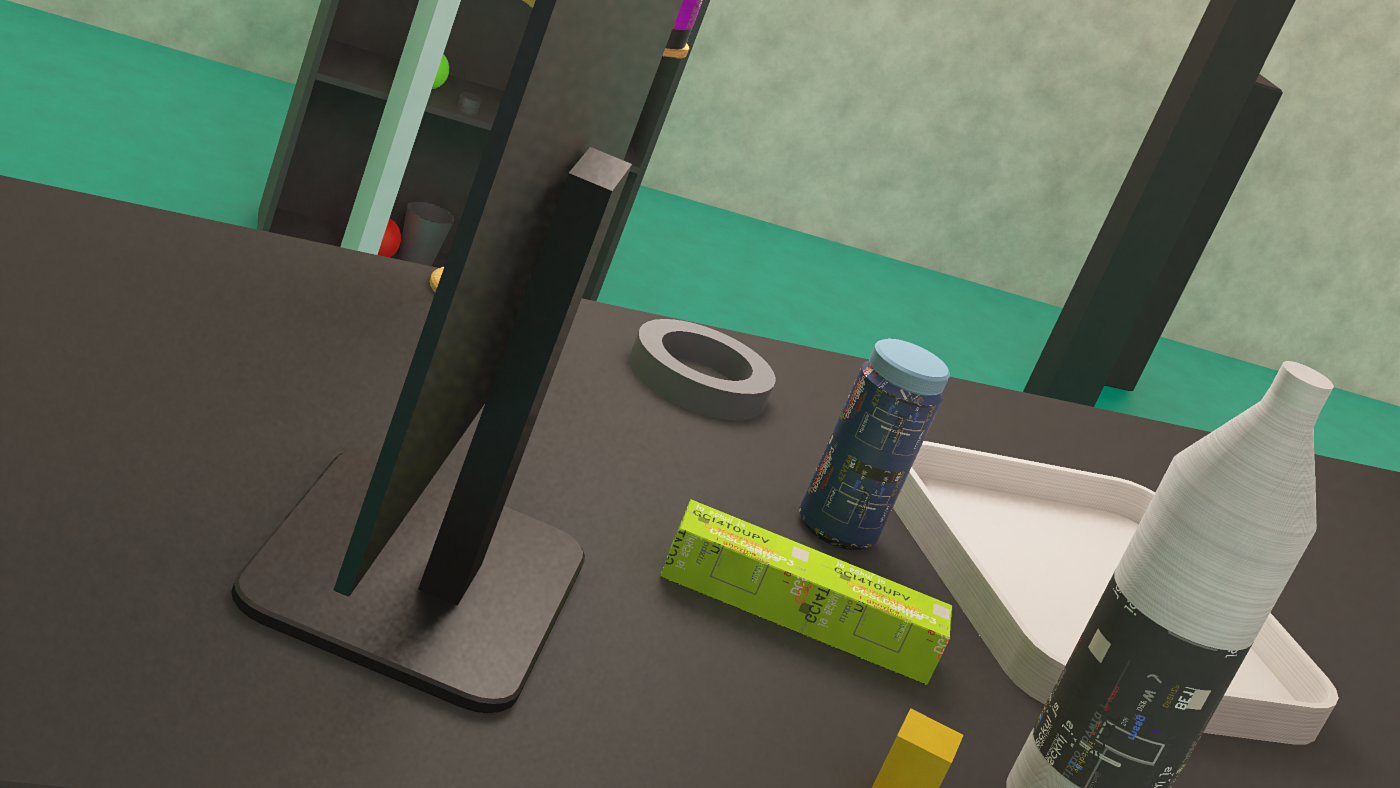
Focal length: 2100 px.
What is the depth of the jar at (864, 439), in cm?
144.1
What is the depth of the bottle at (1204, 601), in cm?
115.8
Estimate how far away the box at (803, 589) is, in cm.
134.5
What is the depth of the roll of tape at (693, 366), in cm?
161.9
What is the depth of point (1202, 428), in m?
4.037
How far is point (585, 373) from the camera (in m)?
1.589
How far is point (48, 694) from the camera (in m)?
1.029
